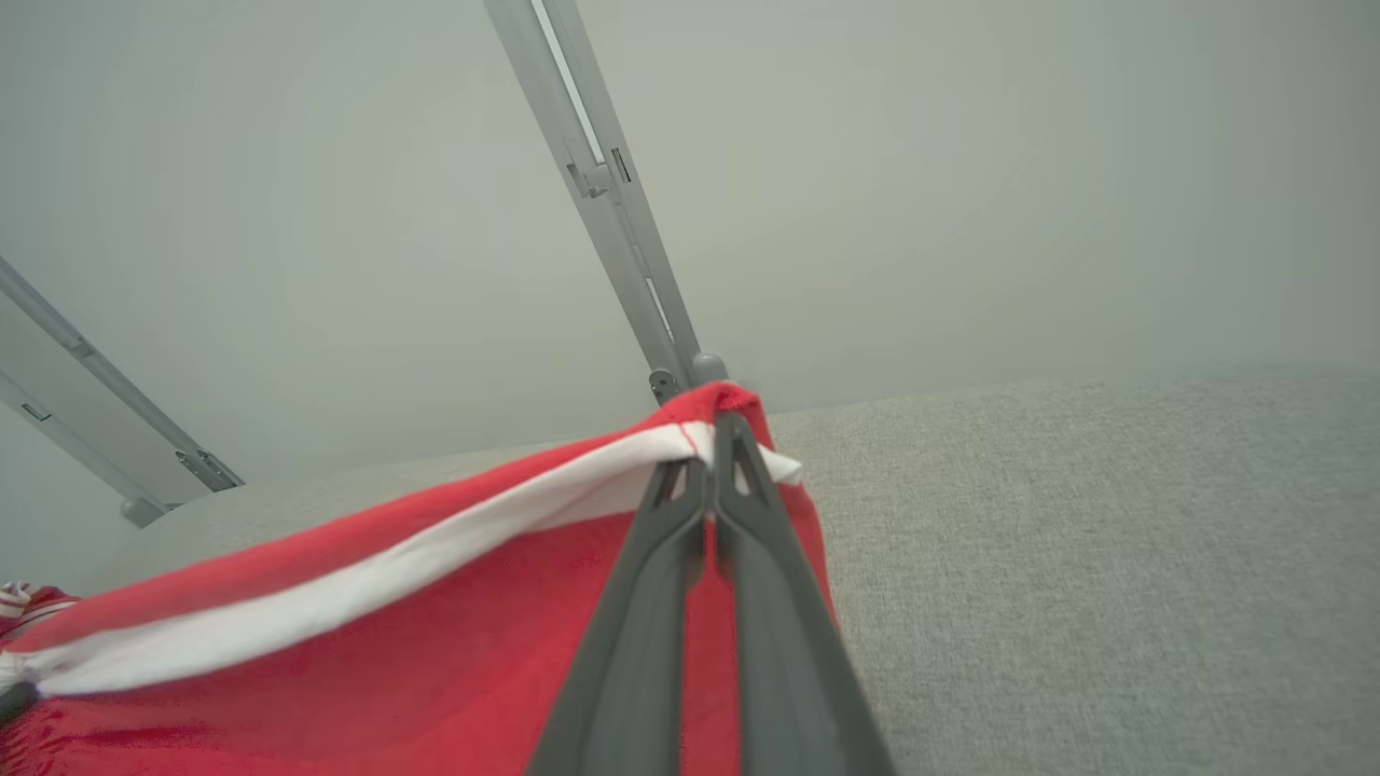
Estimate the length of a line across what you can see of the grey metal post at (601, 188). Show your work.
Real span ≈ 7.0 cm
Edges: (573, 201), (642, 171)
Apparent span = √((642 - 573)² + (201 - 171)²) = 75 px
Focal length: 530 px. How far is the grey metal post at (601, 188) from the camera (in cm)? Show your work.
Distance = focal length · real span / apparent span = 530 · 7.0 / 75 = 49.5 cm
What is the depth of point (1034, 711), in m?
0.171
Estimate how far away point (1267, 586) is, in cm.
17.8
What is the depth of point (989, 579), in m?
0.210
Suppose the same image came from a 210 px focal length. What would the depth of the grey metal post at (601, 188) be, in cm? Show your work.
Distance = focal length · real span / apparent span = 210 · 7.0 / 75 = 19.6 cm
